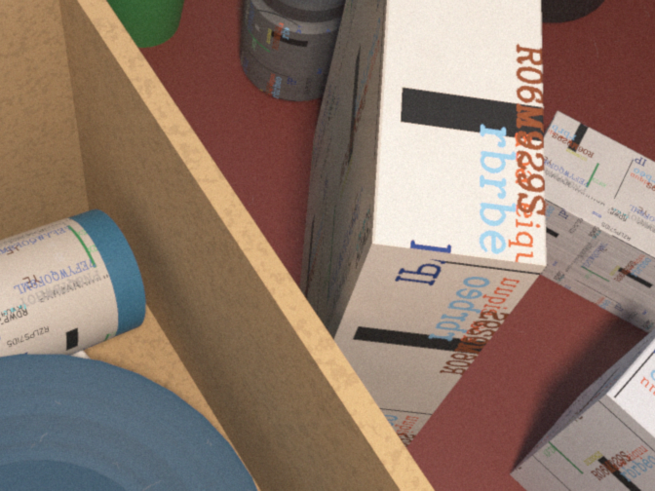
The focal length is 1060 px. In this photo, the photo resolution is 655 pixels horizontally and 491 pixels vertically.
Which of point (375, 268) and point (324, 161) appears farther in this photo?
point (324, 161)

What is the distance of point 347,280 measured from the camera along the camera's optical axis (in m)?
0.379

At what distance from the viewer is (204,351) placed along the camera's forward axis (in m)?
0.527

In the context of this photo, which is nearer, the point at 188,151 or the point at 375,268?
the point at 375,268

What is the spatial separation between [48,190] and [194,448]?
18.3 cm

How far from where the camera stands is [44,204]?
0.588 meters

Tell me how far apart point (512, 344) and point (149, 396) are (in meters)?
0.241

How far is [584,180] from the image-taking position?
1.949 feet

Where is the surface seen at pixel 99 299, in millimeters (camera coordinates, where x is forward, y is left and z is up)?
(491, 106, -25)

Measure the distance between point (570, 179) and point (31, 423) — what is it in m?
0.317

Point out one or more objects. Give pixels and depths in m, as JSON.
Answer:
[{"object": "box", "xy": [426, 191], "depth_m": 0.334}]

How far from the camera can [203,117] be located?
667mm

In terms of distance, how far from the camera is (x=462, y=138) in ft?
1.131

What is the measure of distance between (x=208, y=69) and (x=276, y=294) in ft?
1.096

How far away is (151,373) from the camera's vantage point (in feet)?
1.925

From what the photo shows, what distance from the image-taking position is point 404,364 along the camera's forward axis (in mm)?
418

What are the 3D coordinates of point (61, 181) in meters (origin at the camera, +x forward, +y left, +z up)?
(0.579, 0.145, 0.035)
